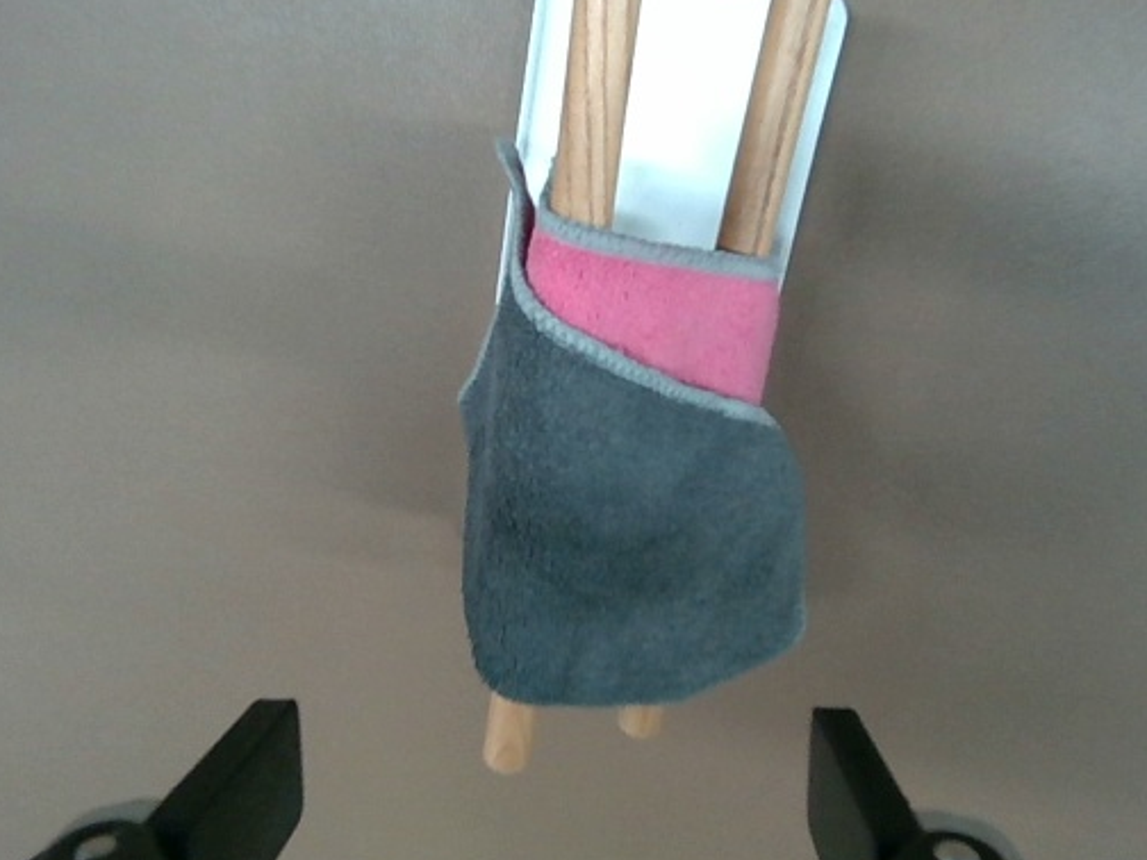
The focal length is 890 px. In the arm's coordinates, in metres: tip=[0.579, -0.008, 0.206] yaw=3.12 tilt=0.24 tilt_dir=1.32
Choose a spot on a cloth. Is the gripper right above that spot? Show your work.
Cloth: pixel (636, 515)
Where the gripper would land: (588, 571)
Error right in the image ≈ 0.012 m
Error up in the image ≈ 0.013 m
Image right, in the arm's axes = (cos(yaw), sin(yaw)) = (cos(3.12), sin(3.12)) = (-1.000, 0.022)
Image up, in the arm's axes = (-sin(yaw), cos(yaw)) = (-0.022, -1.000)
Move = error right × image right + error up × image up = 0.012 × (-1.000, 0.022) + 0.013 × (-0.022, -1.000) = (-0.012, -0.013) m
New position = tip + move = (0.579, -0.008) + (-0.012, -0.013) = (0.567, -0.021) m
Distance to move = √((-0.012)² + (-0.013)²) = 0.018 m
Lined up (within 0.02 m)? 0.018 < 0.02, so yes
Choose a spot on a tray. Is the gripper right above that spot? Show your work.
Tray: pixel (679, 83)
Where the gripper would land: (588, 571)
Error right in the image ≈ 0.024 m
Error up in the image ≈ 0.125 m
Image right, in the arm's axes = (cos(yaw), sin(yaw)) = (cos(3.12), sin(3.12)) = (-1.000, 0.022)
Image up, in the arm's axes = (-sin(yaw), cos(yaw)) = (-0.022, -1.000)
Move = error right × image right + error up × image up = 0.024 × (-1.000, 0.022) + 0.125 × (-0.022, -1.000) = (-0.027, -0.124) m
New position = tip + move = (0.579, -0.008) + (-0.027, -0.124) = (0.552, -0.132) m
Distance to move = √((-0.027)² + (-0.124)²) = 0.127 m
Lined up (within 0.02 m)? 0.127 ≥ 0.02, so no
